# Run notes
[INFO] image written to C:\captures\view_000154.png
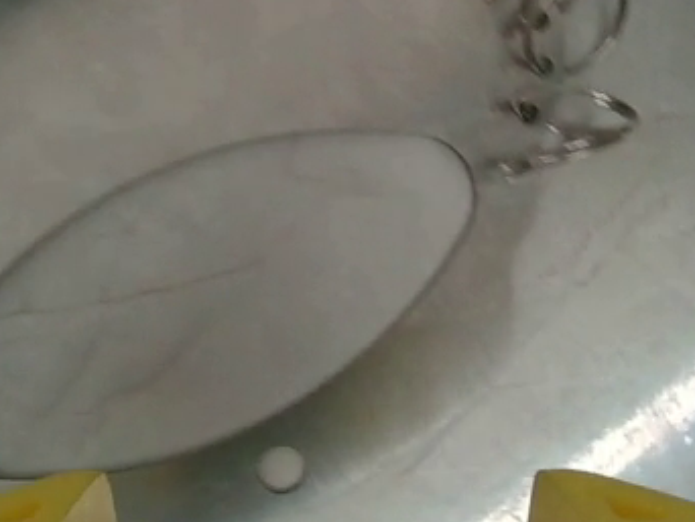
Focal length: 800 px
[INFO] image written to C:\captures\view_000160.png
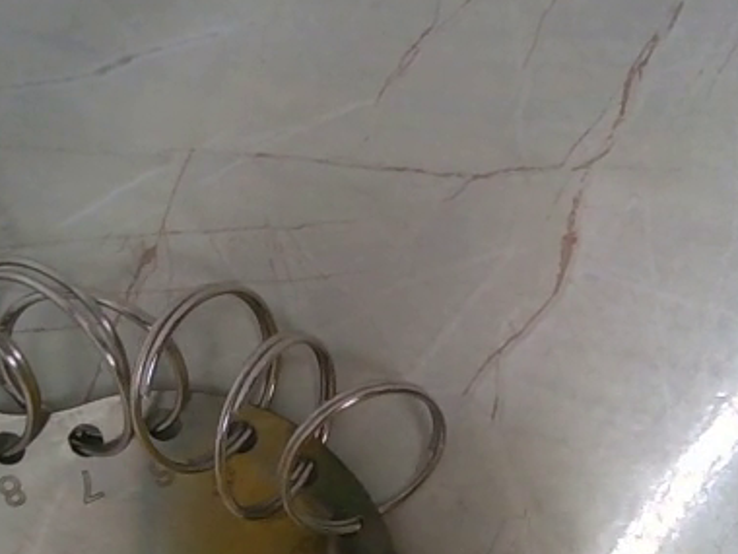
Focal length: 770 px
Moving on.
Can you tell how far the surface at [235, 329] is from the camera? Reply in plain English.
Close to 99 millimeters.
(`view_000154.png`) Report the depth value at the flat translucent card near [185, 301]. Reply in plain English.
About 151 millimeters.
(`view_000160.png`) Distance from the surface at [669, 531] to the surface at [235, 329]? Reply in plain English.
Estimated: 65 millimeters.
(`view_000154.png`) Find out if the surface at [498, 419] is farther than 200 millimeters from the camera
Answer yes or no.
No.
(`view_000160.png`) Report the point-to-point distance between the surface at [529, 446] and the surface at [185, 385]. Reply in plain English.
About 46 millimeters.
